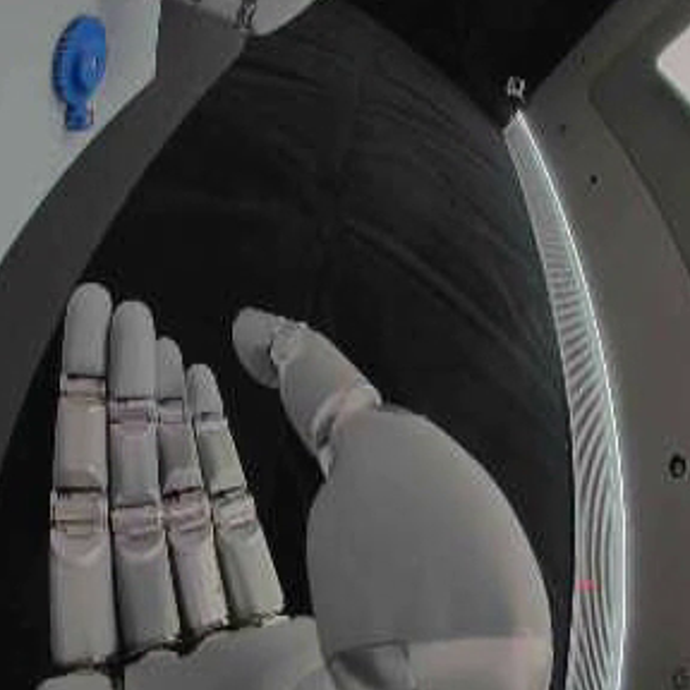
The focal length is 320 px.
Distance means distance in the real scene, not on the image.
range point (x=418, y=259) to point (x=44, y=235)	1141 mm.
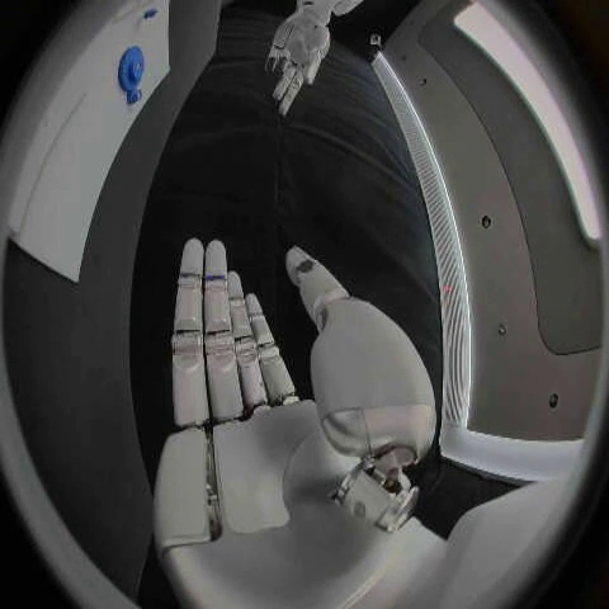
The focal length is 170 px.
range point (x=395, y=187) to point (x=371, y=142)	339 mm.
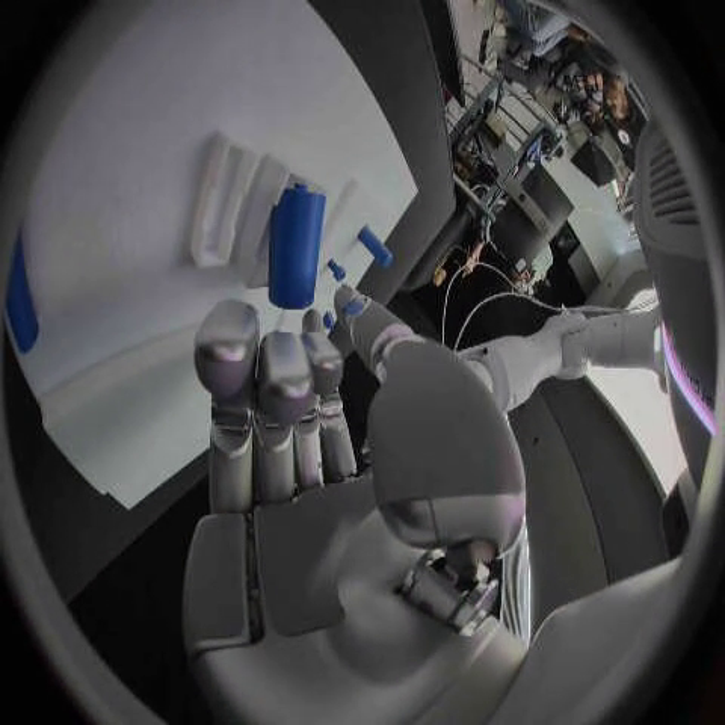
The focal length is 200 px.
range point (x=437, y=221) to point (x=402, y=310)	1941 mm.
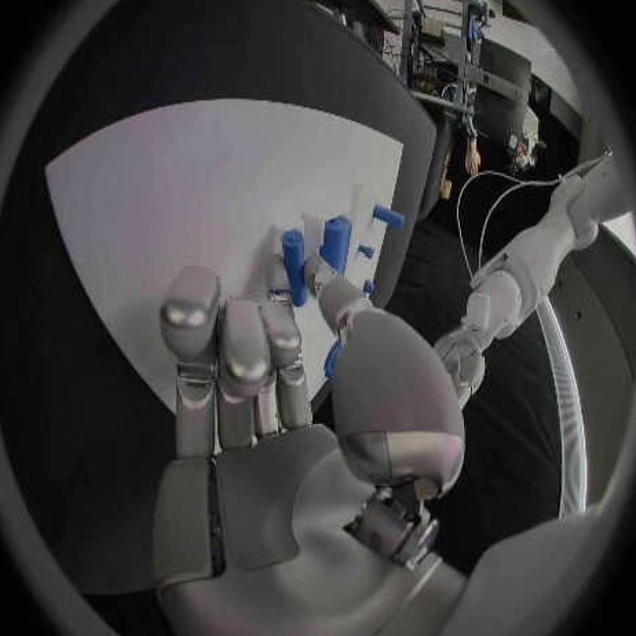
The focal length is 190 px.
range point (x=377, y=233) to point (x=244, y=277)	254 mm.
